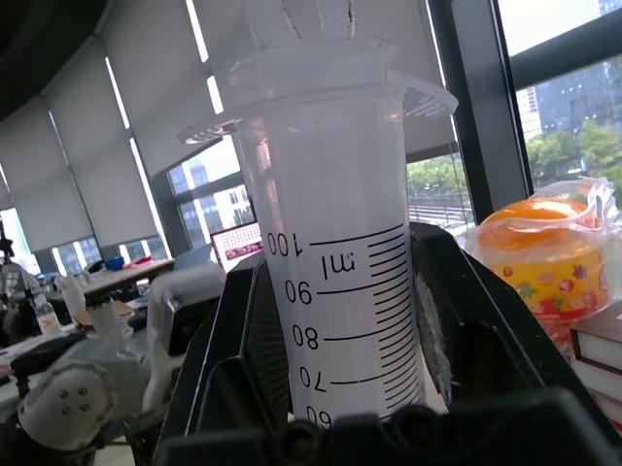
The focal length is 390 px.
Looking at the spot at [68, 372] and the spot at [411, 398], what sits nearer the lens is the spot at [411, 398].
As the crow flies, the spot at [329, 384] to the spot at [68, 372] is 0.250 m.
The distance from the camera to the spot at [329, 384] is 0.084 m.
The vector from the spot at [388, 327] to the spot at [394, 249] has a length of 0.017 m.
